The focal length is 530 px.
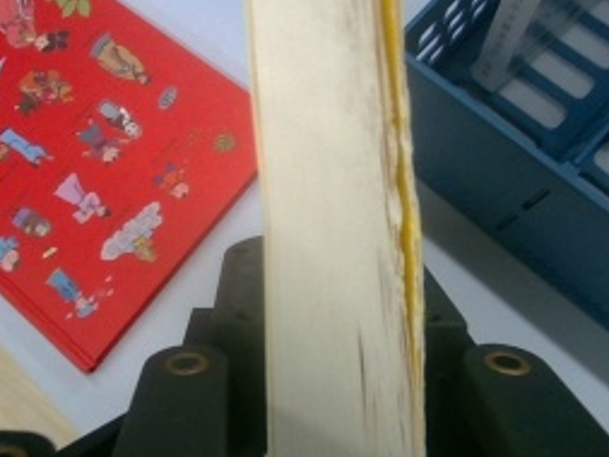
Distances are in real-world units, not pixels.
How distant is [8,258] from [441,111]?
238 mm

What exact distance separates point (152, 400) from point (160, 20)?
311 mm

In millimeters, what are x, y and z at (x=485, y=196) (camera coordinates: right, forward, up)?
(84, 251, 15)

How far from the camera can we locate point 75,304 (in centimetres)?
27.4

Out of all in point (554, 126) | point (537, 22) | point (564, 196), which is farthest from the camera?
point (554, 126)

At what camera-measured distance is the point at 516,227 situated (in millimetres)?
253

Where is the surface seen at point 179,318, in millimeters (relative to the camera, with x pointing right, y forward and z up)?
(-68, 278, -49)

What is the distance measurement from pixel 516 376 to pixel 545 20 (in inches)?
9.35

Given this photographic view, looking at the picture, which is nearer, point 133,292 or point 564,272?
point 564,272

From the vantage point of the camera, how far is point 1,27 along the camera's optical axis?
31.5cm

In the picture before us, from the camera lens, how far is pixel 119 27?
1.026 ft

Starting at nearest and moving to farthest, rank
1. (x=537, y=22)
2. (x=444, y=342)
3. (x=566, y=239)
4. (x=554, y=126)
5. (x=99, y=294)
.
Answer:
1. (x=444, y=342)
2. (x=566, y=239)
3. (x=537, y=22)
4. (x=99, y=294)
5. (x=554, y=126)

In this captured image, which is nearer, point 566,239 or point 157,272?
point 566,239

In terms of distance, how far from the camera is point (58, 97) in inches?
11.91

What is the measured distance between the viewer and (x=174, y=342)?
0.28m

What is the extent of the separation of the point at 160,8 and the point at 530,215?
0.25 m

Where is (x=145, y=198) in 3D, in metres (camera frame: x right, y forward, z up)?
(-0.089, 0.286, 0.017)

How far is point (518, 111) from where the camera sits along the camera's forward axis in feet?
0.98

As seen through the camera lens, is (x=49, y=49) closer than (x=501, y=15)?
No

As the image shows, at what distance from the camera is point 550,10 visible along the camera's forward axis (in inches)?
9.77

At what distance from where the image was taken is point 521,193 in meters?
0.23

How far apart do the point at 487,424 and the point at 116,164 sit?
26.8 cm
